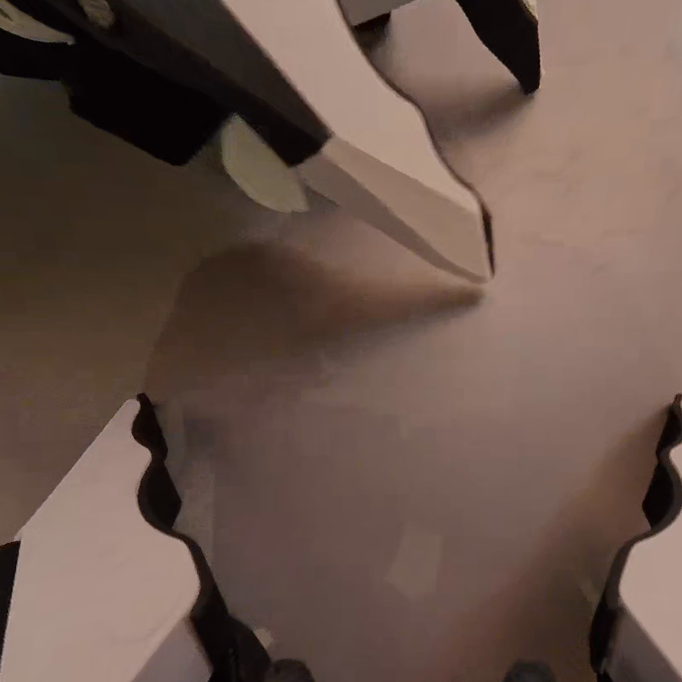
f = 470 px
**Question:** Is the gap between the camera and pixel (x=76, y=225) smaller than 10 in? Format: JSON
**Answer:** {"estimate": true}

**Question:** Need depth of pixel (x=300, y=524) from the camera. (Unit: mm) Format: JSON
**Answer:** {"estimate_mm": 133}

